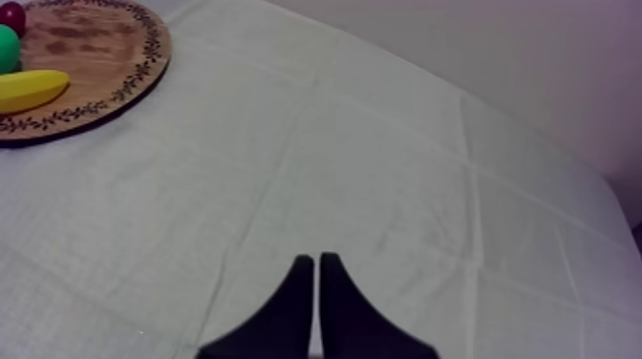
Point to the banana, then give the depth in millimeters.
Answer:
(29, 89), 297 mm
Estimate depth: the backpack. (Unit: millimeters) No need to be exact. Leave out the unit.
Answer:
Not visible.
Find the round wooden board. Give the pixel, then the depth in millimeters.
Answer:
(96, 57), 395 mm
